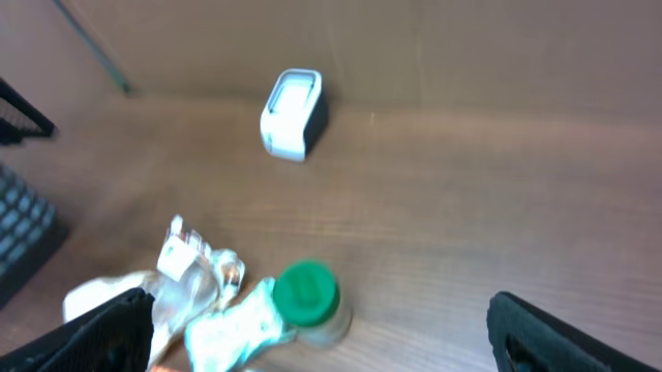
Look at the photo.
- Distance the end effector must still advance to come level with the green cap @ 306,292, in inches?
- Still 7.3 inches.
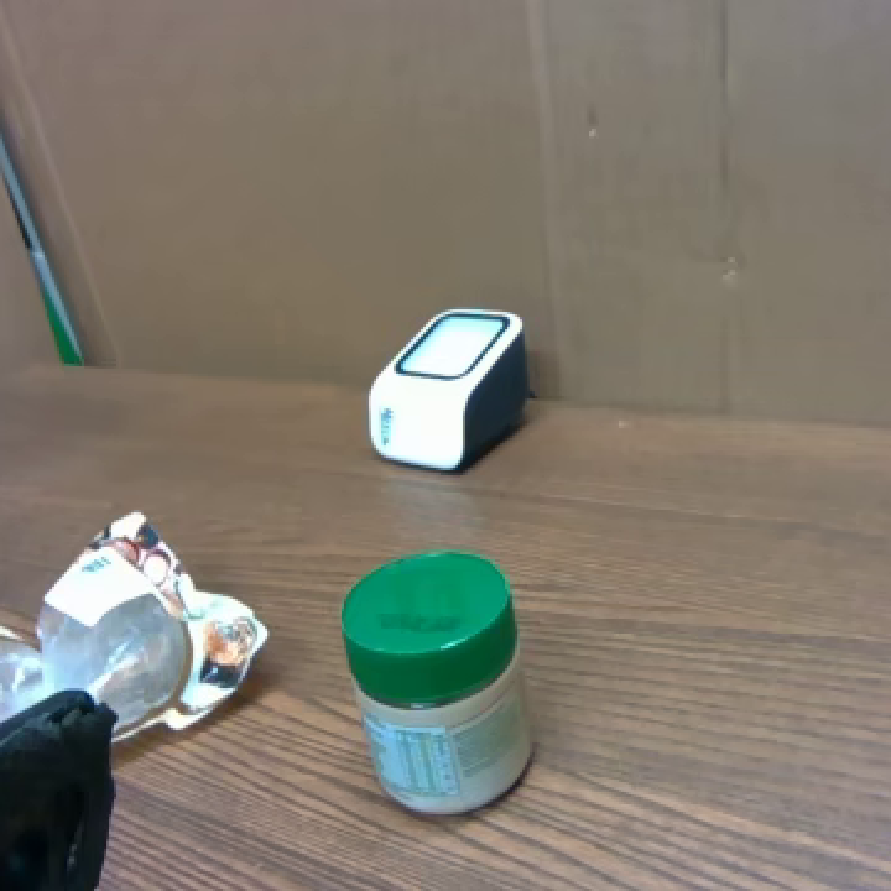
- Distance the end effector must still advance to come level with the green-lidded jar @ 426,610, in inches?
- Still 7.0 inches.
